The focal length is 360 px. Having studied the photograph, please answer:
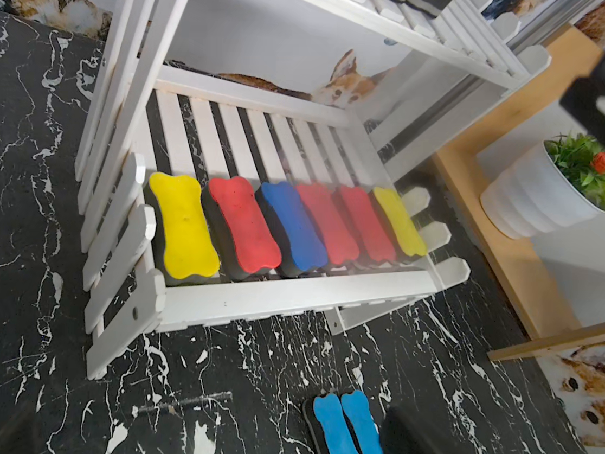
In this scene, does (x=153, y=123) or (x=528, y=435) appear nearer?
(x=153, y=123)

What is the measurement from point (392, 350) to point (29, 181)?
1.546 ft

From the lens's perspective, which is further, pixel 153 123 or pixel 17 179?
pixel 17 179

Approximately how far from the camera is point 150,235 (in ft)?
0.600

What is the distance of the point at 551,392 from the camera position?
0.701 m

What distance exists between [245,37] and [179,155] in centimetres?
38.3

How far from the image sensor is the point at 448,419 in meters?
0.521

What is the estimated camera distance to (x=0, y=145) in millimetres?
299

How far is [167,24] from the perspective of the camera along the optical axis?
160 mm

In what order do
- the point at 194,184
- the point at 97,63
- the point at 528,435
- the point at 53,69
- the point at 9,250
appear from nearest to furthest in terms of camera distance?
1. the point at 194,184
2. the point at 9,250
3. the point at 53,69
4. the point at 97,63
5. the point at 528,435

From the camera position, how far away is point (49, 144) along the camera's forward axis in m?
0.333

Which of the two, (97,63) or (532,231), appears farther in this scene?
(532,231)

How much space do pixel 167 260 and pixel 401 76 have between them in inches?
12.59

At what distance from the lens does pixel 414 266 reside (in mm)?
382

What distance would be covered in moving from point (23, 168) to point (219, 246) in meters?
0.236

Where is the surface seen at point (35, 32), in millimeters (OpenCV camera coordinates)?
(-332, -229, 384)

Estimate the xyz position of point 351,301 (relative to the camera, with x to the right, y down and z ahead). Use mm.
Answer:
(33, 52, 292)

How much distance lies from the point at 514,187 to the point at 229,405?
0.559m

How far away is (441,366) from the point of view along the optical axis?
562 mm

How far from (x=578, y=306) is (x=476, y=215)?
223mm

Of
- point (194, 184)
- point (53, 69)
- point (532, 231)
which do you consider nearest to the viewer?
point (194, 184)

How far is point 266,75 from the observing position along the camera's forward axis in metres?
0.648

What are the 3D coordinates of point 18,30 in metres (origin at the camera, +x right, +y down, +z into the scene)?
(-0.344, -0.227, 0.370)
